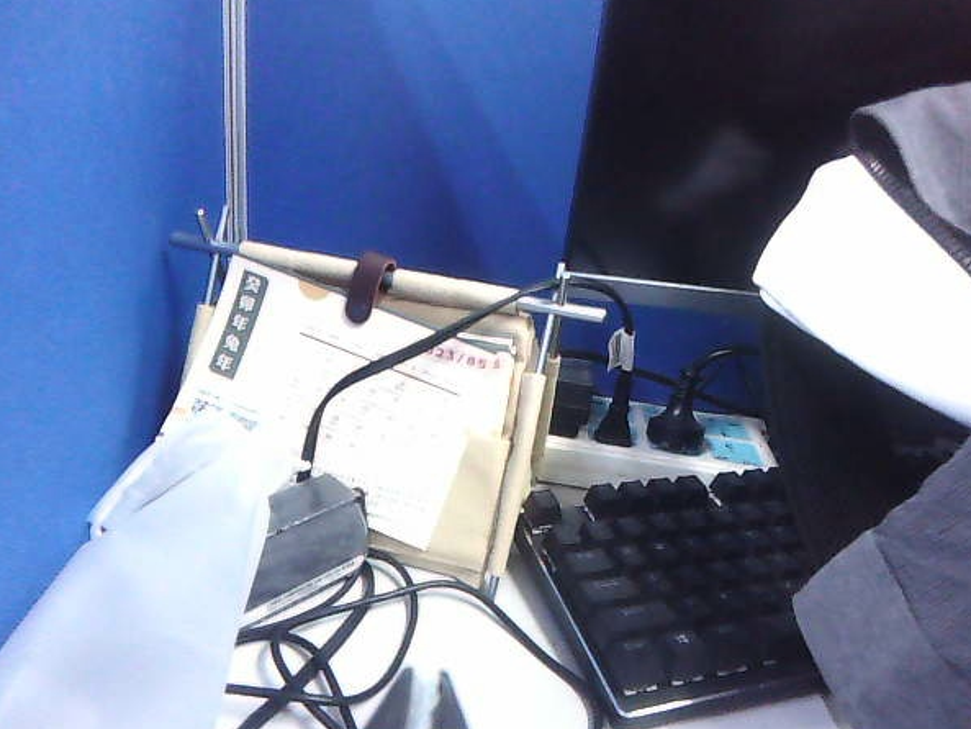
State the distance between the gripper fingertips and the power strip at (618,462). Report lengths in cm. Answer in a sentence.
Measured at the fingertips, my distance to the power strip at (618,462) is 41.2 cm.
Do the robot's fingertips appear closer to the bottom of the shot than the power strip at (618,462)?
Yes.
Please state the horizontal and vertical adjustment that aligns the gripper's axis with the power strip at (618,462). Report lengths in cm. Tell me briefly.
Go 8.7 cm right and 20.8 cm down.
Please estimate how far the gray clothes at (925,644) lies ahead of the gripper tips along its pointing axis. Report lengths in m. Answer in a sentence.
In the gripper's forward direction, the gap from the tips to the gray clothes at (925,644) measures 0.099 m.
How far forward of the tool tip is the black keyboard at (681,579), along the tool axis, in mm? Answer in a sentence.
Along the tool axis, the black keyboard at (681,579) sits beyond the tool tip by 215 mm.
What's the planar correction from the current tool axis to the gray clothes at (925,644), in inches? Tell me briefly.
It's 5.5 in right and 4.0 in down.
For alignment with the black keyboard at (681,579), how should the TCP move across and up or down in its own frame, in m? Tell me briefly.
Go 0.100 m right and 0.187 m down.
